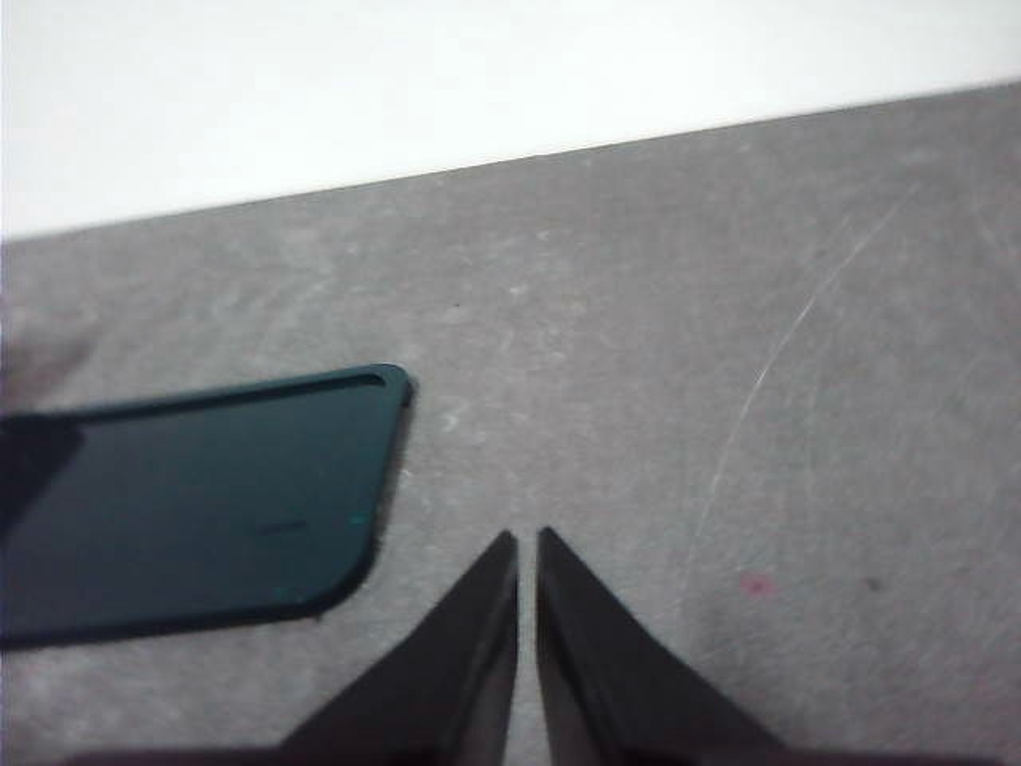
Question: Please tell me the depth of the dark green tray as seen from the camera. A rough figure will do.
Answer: 32 centimetres.

